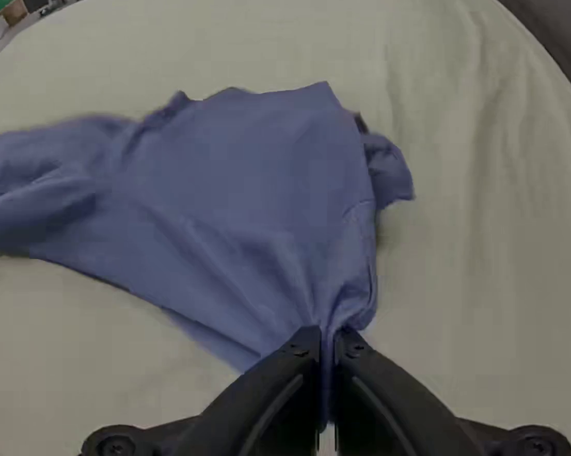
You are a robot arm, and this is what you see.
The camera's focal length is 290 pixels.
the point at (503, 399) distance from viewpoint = 0.146 m.
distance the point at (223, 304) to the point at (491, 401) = 0.191 m.
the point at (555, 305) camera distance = 0.166 m.
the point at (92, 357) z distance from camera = 0.189 m.
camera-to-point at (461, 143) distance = 0.242 m.
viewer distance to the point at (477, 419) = 0.144 m.
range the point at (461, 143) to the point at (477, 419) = 0.243 m.
